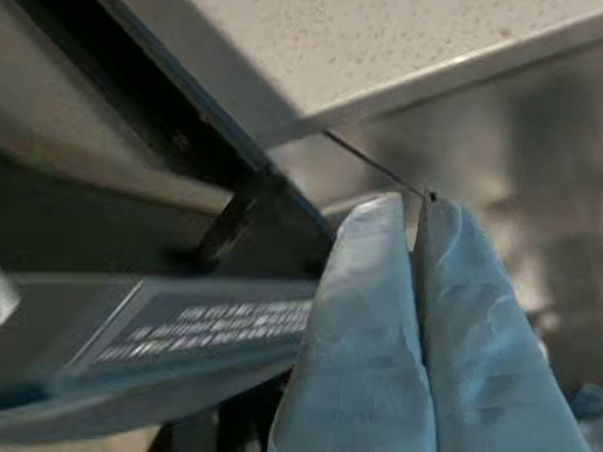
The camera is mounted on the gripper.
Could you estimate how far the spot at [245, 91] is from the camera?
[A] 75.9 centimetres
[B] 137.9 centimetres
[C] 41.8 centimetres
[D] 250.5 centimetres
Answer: [C]
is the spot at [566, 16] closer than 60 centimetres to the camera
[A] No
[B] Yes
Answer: [B]
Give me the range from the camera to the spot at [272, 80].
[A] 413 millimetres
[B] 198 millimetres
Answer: [A]
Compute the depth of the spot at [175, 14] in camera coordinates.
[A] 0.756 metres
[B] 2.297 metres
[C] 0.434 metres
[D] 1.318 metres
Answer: [C]
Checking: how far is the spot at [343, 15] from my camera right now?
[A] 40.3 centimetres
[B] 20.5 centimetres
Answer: [A]
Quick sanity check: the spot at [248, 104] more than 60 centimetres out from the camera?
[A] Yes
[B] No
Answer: [B]
